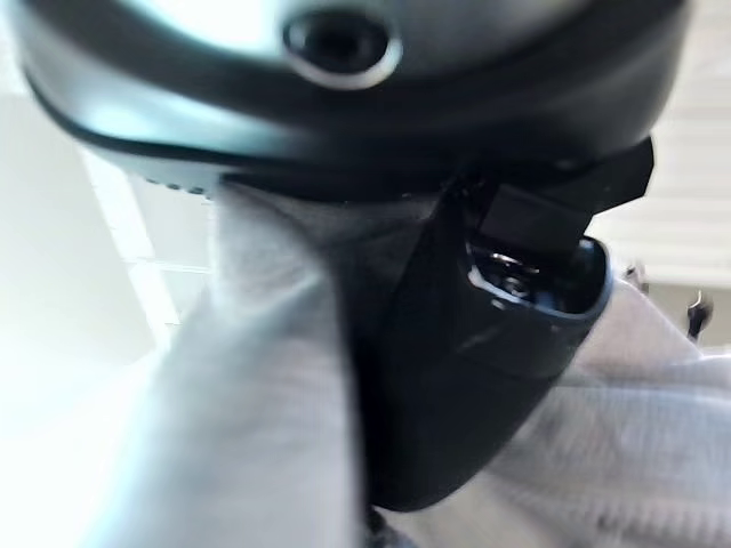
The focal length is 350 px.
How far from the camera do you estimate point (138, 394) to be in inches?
2.72

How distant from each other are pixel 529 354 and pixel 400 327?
2.6 centimetres

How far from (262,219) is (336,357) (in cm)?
3.6

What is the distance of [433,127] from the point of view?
0.188 feet

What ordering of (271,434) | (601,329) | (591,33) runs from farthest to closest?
1. (601,329)
2. (271,434)
3. (591,33)

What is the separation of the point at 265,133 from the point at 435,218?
35mm

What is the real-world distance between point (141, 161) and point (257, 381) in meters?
0.050

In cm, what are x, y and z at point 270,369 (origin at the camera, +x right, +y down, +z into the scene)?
(-2.3, 1.7, 7.2)

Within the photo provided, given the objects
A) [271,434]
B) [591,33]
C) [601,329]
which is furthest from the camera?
[601,329]

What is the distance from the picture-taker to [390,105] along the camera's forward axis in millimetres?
56

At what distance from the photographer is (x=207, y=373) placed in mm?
71

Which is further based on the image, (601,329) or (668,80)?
(601,329)

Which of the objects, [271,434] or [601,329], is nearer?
[271,434]

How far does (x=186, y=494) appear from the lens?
61 mm

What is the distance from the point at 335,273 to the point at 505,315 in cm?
4.0

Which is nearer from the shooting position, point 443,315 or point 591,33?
point 591,33

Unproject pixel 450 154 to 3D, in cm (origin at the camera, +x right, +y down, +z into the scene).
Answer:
(1.2, -2.4, 6.1)

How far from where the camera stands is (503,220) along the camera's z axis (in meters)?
0.065

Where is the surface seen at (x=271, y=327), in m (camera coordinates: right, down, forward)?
(-0.024, 0.009, 0.075)

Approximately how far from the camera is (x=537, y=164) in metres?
0.063

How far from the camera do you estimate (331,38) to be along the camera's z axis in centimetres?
5.0

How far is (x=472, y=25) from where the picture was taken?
0.157 feet
